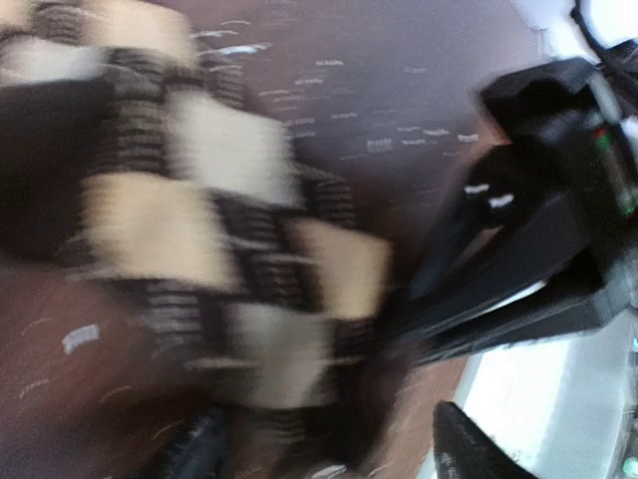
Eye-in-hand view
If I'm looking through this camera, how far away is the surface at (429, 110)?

17.5 cm

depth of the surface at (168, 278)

9.1 cm

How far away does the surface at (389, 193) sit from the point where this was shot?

14.8 cm

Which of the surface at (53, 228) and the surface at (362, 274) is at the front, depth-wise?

The surface at (53, 228)

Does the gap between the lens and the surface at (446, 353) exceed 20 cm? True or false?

False

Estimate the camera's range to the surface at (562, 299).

9.2 cm

